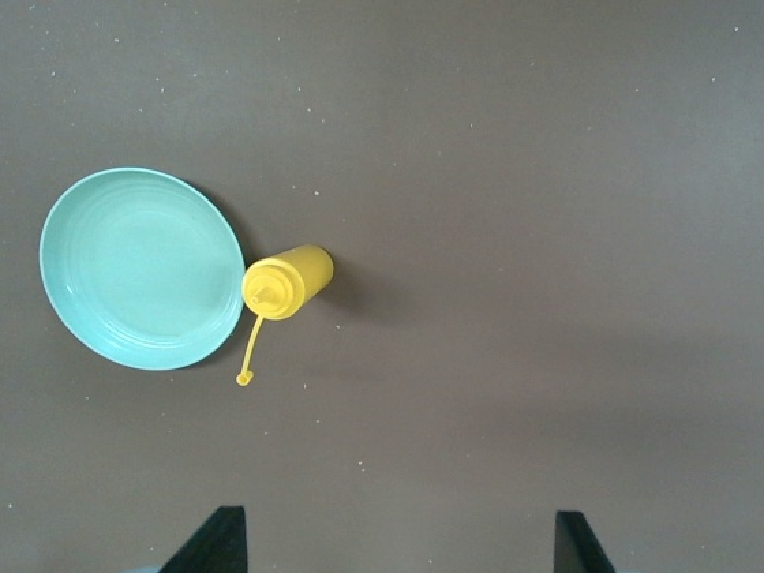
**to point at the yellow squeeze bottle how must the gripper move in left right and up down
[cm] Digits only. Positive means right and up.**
[-10.2, 6.9]

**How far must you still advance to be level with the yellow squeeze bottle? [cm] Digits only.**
23.3

